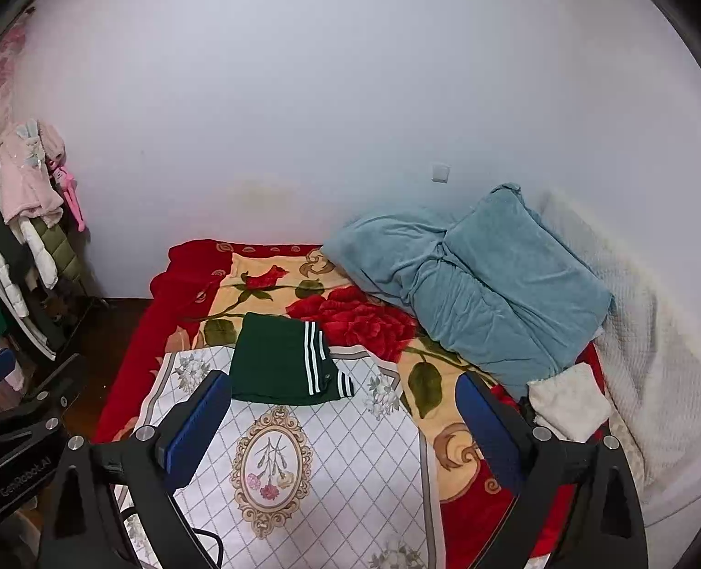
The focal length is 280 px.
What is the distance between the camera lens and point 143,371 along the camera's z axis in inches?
28.04

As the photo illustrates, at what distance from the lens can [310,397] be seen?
2.435ft

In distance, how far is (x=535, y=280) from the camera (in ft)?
2.76

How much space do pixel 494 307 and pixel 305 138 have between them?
3.268 feet

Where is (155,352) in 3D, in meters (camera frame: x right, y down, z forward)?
(-0.676, 0.232, 0.782)

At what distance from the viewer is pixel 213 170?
1.10m

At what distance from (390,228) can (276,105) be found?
704mm

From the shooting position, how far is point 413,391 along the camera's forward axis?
81.1 centimetres

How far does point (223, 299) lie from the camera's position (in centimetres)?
103.8

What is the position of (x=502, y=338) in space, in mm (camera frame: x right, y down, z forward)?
(500, 174, 814)

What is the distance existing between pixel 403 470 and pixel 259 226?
3.915 feet

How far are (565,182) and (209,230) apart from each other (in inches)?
80.48

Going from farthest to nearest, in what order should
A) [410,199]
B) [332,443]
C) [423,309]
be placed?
[410,199] > [423,309] > [332,443]

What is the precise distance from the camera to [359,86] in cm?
94.7

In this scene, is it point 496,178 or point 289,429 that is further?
point 496,178

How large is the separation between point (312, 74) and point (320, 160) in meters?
0.40

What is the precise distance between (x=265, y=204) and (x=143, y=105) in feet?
2.71

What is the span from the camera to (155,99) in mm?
820

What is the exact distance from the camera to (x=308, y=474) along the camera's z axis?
0.58 metres

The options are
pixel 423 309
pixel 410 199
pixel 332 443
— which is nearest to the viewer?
pixel 332 443

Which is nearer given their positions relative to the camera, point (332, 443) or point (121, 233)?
point (332, 443)

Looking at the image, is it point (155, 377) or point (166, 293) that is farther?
point (166, 293)

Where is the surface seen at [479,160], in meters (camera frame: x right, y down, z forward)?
(0.634, -0.612, 1.178)
